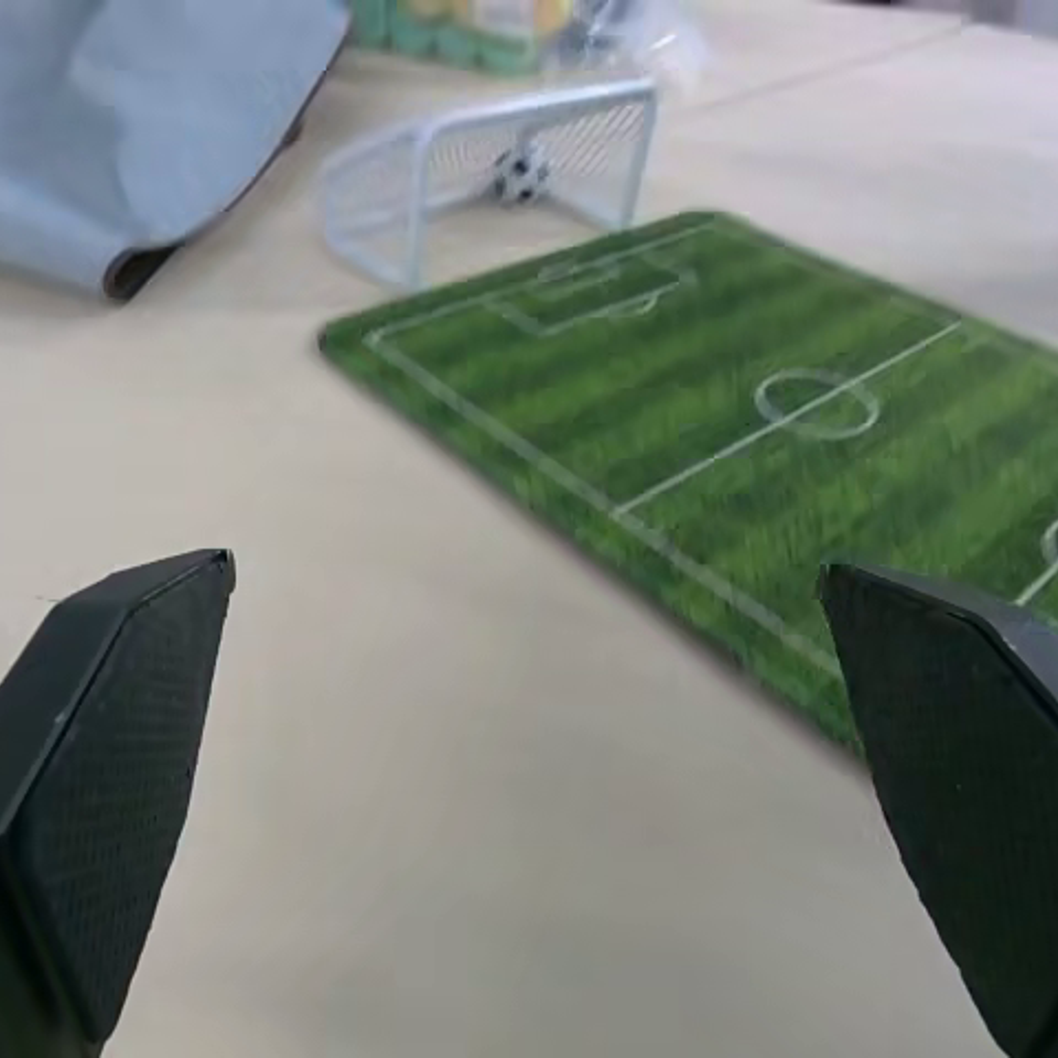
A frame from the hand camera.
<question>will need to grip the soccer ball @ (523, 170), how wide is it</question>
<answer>0.023 m, roughly.</answer>
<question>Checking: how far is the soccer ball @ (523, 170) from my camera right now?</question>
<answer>Somewhere near 0.355 m.</answer>
